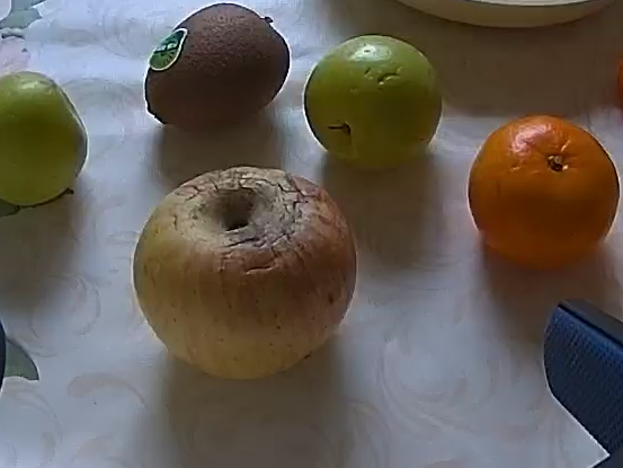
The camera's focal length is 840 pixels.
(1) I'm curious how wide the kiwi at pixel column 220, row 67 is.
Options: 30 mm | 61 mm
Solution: 61 mm
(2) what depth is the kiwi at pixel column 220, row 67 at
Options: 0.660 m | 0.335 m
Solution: 0.335 m
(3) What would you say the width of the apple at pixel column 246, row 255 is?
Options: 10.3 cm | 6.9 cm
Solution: 6.9 cm
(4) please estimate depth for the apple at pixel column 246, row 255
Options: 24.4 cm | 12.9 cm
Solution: 24.4 cm
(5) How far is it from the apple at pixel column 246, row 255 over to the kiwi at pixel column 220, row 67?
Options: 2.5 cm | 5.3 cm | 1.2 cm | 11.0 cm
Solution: 11.0 cm
